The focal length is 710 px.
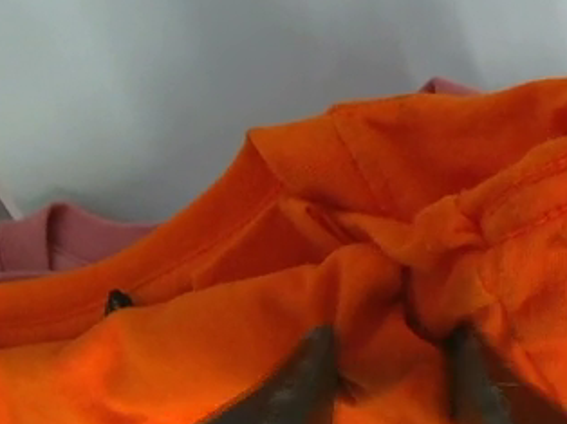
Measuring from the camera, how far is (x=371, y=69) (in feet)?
0.714

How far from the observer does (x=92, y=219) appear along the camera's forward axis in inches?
10.09

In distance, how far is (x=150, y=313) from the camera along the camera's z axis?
18.4 centimetres

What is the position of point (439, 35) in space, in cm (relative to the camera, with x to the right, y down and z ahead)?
(4.5, -5.2, 20.6)

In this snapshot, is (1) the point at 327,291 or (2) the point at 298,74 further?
(2) the point at 298,74

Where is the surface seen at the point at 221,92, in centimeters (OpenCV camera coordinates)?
(-2.0, -3.8, 23.6)

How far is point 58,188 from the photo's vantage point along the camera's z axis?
0.274m

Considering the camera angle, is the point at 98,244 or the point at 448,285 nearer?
the point at 448,285

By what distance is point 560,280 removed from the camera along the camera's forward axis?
133 millimetres

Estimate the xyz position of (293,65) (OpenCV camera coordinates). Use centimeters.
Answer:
(0.3, -4.5, 22.4)

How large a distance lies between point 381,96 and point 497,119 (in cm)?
8.0

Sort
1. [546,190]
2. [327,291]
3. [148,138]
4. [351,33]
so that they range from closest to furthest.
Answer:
1. [546,190]
2. [327,291]
3. [351,33]
4. [148,138]

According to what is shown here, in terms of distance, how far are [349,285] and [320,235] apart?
0.67 inches

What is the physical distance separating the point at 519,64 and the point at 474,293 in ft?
0.320

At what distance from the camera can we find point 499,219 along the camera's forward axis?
130 millimetres

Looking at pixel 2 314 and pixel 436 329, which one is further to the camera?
pixel 2 314

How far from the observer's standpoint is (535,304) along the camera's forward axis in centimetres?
13.4

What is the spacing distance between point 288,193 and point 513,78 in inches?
3.33

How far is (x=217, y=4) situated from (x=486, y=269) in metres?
0.129

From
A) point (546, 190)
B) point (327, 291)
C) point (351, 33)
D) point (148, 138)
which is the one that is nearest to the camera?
point (546, 190)

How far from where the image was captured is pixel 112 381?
196mm

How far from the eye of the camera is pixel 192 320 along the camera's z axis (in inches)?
6.87
